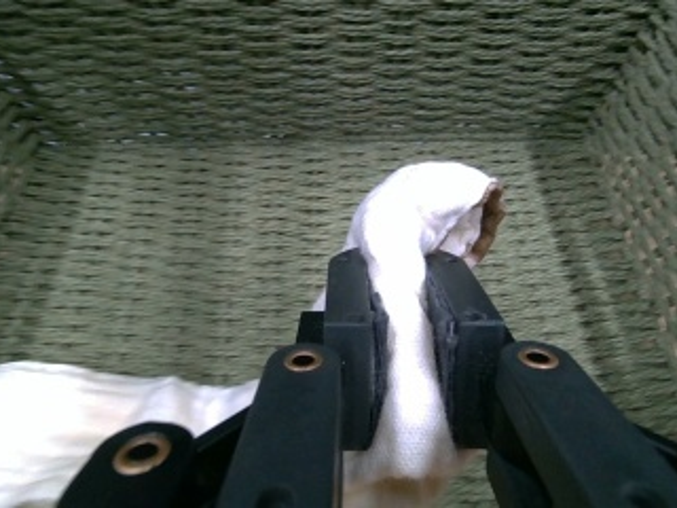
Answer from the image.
Say which is more distant from the camera: the spot at pixel <257, 106> or the cloth located at <426, 202>.
Answer: the spot at pixel <257, 106>
Say which is more distant from the camera: the spot at pixel <240, 125> or the spot at pixel <599, 267>.
Answer: the spot at pixel <240, 125>
What's the z-distance of the spot at pixel <557, 244> from the camera?
Answer: 27 centimeters
So is the spot at pixel <100, 284> further from the camera than 10 centimeters, would you say? Reply YES or NO.
Answer: YES
What depth would a depth sensor at the camera report for the spot at pixel <155, 246>?
Answer: 28 centimeters
